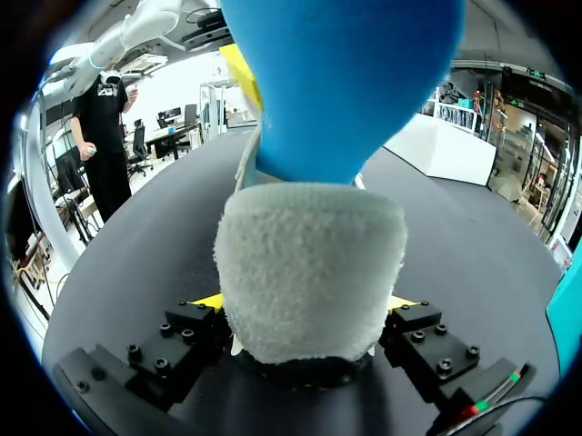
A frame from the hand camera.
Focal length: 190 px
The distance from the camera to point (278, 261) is 0.05 metres.
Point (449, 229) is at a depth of 0.22 metres.
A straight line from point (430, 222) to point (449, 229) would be 0.03 metres long.
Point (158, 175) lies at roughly 0.37 metres from the camera.
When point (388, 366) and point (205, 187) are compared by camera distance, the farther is point (205, 187).
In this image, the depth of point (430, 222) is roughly 0.23 metres.
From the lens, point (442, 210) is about 0.26 metres away.
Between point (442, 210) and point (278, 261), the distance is 0.32 metres.
